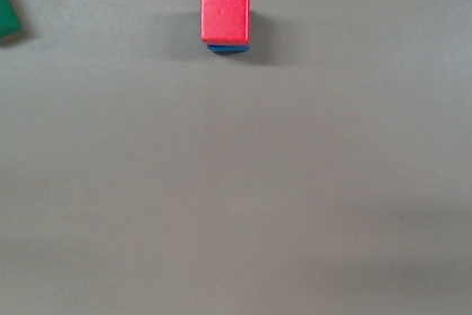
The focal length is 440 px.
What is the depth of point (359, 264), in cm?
62.3
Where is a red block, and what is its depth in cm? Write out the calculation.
Location: (224, 15)
Edge pixels: (200, 18), (248, 18)
Apparent size = 248 - 200 = 48 px
Physical size ≈ 5.0 cm
Depth = focal length * physical size / apparent size = 440 * 5.0 / 48 = 45.8 cm
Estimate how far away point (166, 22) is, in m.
0.539
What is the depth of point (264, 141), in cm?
57.7
